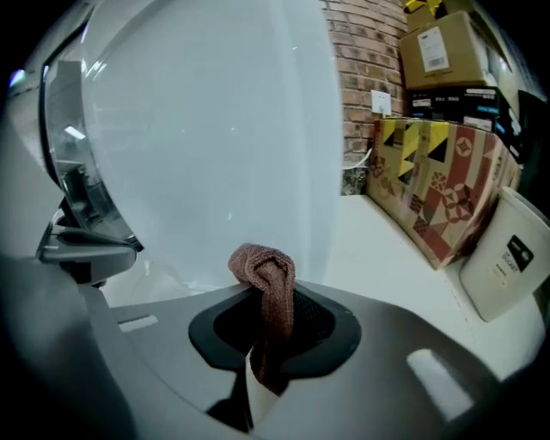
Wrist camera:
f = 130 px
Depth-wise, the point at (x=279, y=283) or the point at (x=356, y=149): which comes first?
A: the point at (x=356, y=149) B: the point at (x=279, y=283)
B
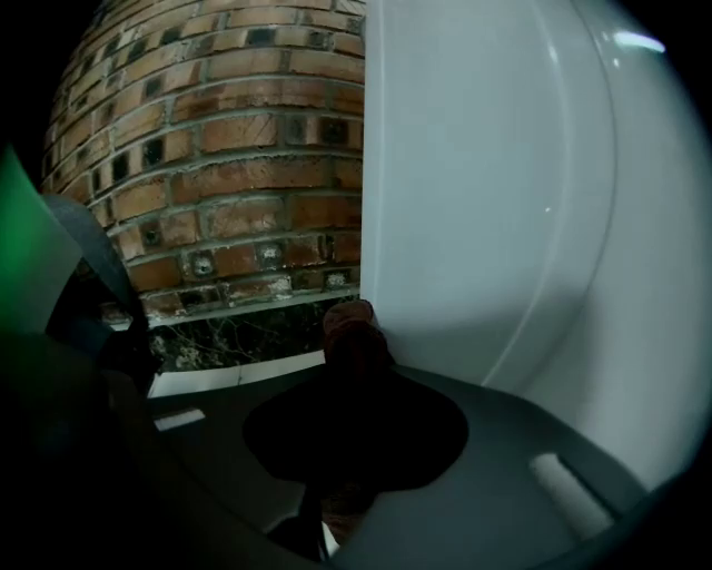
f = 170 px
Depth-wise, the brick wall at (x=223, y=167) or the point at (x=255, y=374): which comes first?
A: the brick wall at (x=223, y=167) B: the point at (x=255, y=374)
A
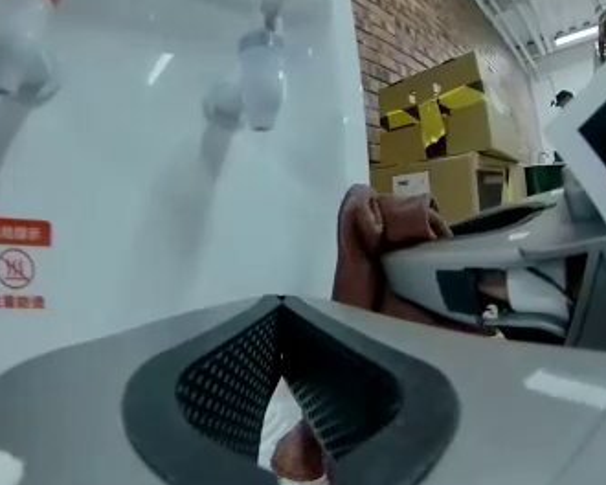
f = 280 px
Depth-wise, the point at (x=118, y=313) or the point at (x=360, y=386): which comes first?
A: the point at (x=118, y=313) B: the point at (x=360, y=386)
B
